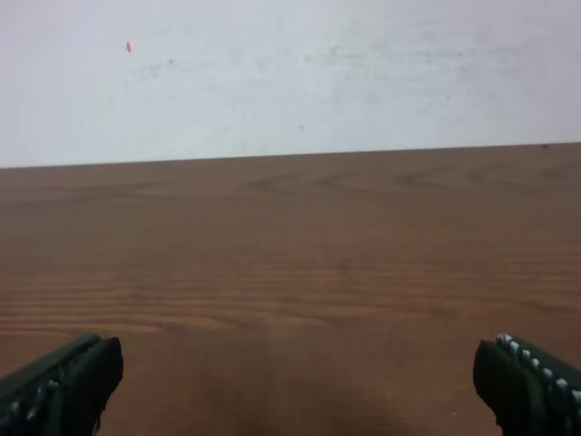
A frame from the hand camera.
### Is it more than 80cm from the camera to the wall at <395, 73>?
nope

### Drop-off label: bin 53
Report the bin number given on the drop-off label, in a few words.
Bin 53

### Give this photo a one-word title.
Woodgrain

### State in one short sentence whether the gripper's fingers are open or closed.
The gripper's fingers are open.

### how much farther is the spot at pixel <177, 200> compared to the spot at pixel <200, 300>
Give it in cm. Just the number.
15.7

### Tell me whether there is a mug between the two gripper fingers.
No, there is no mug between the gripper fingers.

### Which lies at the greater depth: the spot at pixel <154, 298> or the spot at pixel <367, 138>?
spot at pixel <367, 138>

